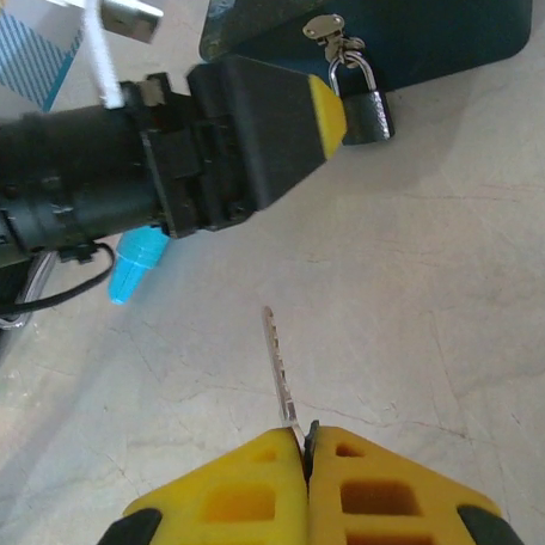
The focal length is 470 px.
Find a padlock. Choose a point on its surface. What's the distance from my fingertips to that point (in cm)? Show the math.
Where the fingertips would meet: pixel (306, 457), depth ≈ 9.3 cm
Padlock: pixel (367, 110), depth ≈ 25.9 cm
Ahead = object depth - fingertip depth = 25.9 - 9.3 = 16.6 cm
Right of the fingertips ≈ 3.6 cm
Down from the fingertips ≈ -12.9 cm
Distance = sqrt(ahead^2 + right^2 + down^2) = sqrt(16.6^2 + 3.6^2 + (-12.9)^2) = 21.3 cm
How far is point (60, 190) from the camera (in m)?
0.178
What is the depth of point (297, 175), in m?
0.198
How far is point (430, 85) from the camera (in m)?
0.267
